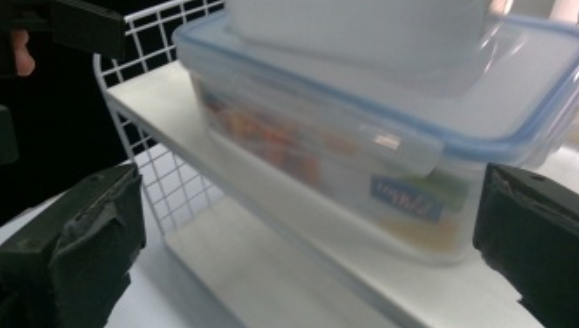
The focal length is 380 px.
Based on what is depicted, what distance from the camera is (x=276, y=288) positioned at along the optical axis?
36.9 centimetres

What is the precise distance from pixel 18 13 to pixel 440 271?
0.238 metres

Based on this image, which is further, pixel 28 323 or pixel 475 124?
pixel 475 124

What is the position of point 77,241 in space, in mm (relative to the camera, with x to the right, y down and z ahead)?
(-38, 14, 66)

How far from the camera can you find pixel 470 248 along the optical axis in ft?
0.523

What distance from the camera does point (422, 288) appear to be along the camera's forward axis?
0.154 meters

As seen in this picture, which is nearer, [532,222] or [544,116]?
[532,222]

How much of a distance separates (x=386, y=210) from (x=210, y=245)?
0.957 feet

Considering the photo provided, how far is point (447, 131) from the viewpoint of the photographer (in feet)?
0.425

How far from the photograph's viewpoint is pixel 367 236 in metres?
0.176

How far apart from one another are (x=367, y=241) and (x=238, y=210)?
297mm

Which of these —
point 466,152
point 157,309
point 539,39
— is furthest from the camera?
point 157,309

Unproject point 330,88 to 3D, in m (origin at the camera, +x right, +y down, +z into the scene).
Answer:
(0.017, -0.032, 0.160)

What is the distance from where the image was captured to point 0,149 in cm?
12.8

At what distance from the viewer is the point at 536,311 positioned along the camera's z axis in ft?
0.255

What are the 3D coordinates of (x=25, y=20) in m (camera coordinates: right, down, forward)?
(-0.138, -0.075, 0.190)

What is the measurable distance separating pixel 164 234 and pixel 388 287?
1.100ft

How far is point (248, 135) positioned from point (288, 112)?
0.146ft

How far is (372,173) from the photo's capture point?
15.8 cm

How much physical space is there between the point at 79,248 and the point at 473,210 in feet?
0.426

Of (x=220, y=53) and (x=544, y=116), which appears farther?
(x=220, y=53)

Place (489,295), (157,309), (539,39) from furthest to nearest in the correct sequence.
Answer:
(157,309) → (539,39) → (489,295)

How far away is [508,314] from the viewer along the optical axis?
5.65 inches
